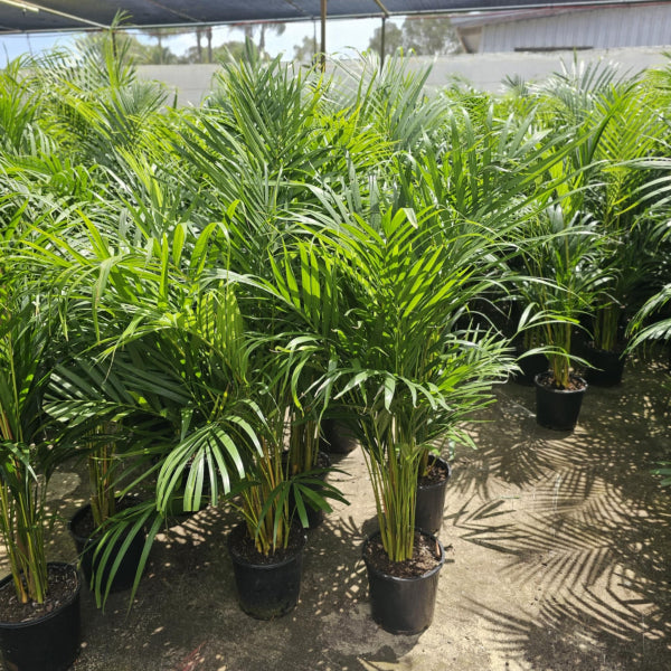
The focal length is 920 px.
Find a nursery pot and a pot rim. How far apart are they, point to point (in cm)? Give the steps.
Nursery pot: pixel (403, 594), depth ≈ 212.2 cm
Pot rim: pixel (402, 578), depth ≈ 210.9 cm
Difference across the image ≈ 4.0 cm
Depth difference = 212.2 - 210.9 = 1.3 cm
Straight-line distance = √(difference across the image² + depth difference²) = √(4.0² + 1.3²) = 4.2 cm
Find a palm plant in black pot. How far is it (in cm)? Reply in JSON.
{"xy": [408, 378], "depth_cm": 194.5}
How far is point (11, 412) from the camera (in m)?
1.92
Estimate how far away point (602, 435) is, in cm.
308.1
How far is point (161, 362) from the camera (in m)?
1.97
